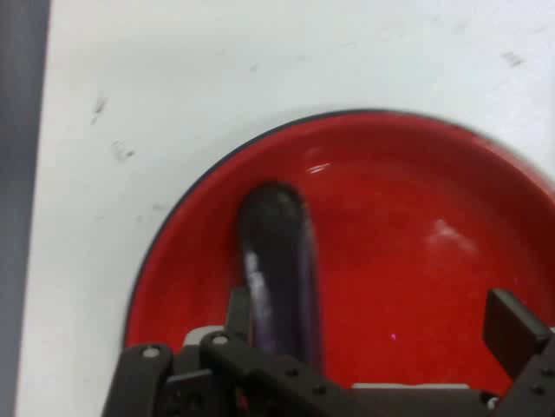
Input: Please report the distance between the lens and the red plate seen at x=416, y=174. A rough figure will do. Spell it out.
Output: eleven inches
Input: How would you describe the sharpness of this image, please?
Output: Soft and slightly blurry.
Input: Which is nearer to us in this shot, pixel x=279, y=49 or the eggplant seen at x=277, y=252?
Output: the eggplant seen at x=277, y=252
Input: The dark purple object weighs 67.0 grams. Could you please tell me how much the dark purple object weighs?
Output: The dark purple object weighs 67.0 grams.
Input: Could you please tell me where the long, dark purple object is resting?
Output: The long, dark purple object is resting on the red plate.
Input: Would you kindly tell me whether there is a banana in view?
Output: No, there is no banana in view.
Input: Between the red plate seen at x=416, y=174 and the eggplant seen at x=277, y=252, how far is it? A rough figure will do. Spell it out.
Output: four inches
